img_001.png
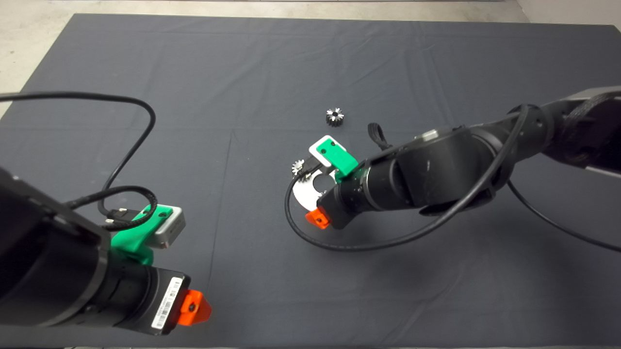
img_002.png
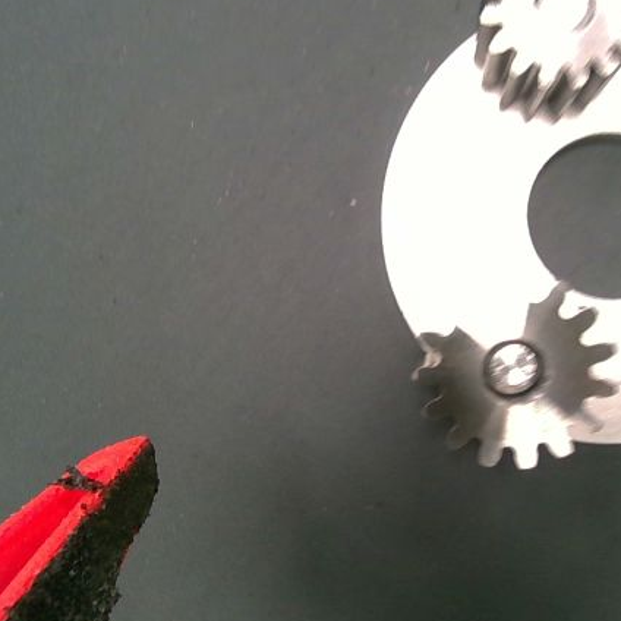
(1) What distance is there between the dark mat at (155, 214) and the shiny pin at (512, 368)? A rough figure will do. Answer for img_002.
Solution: 13 centimeters
